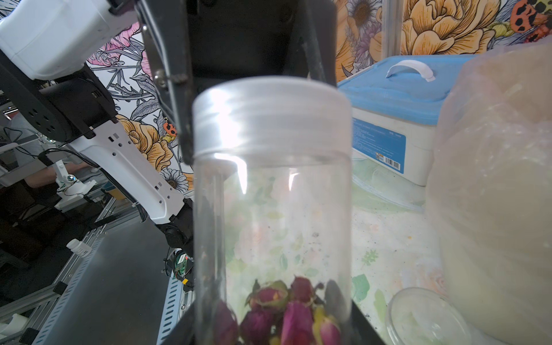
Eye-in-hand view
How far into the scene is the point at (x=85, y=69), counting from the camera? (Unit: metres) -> 0.290 metres.
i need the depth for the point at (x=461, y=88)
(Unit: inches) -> 7.7 inches.
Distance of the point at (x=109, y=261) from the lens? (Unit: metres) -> 0.597 metres.
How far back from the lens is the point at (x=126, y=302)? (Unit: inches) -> 18.4 inches.
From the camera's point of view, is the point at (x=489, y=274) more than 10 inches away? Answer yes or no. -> No.
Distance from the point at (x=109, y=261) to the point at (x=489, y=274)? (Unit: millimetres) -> 823 millimetres.
